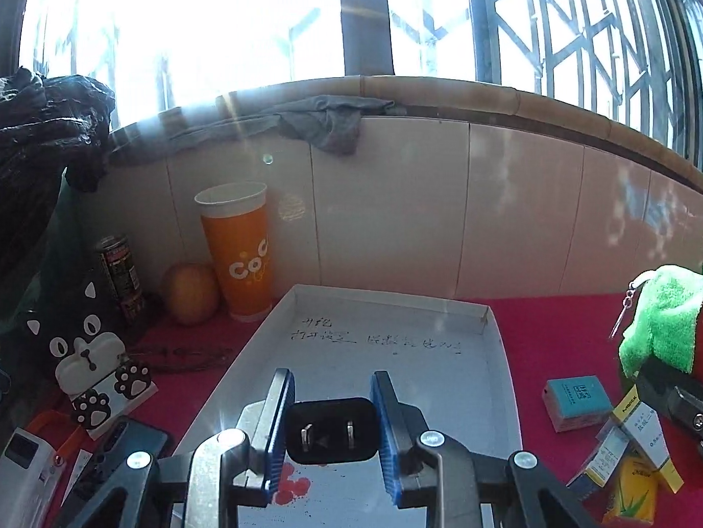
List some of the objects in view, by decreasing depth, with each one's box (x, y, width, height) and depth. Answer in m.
- black beverage can: [95, 235, 49, 90], 0.339 m
- orange paper cup: [195, 181, 77, 141], 0.318 m
- teal small box: [543, 376, 70, 56], 0.222 m

